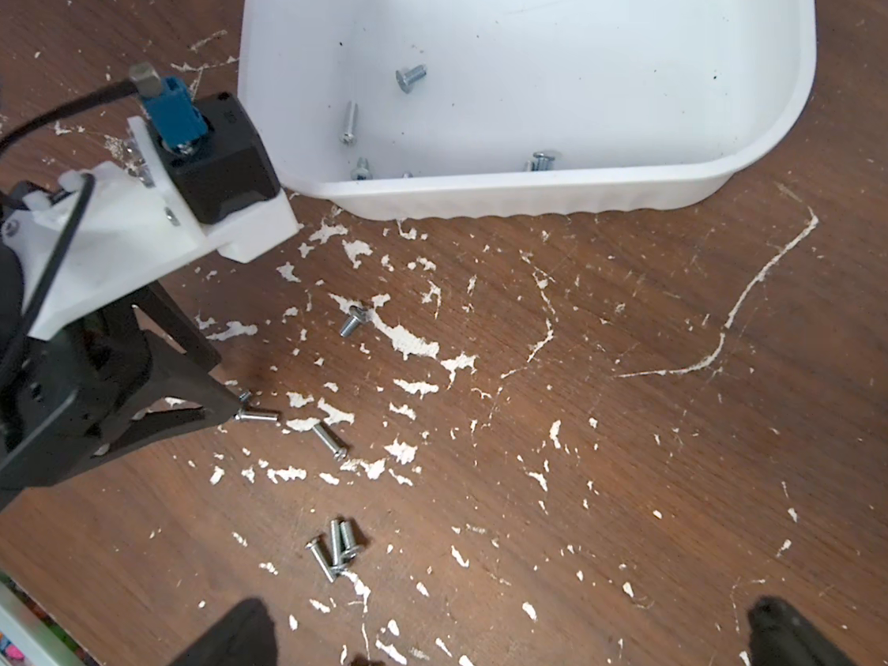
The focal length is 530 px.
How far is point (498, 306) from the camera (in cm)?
27.6
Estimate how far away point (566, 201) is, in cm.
25.0
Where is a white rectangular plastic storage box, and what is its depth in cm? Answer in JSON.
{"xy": [600, 3], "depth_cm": 28.8}
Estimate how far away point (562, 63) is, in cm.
28.7
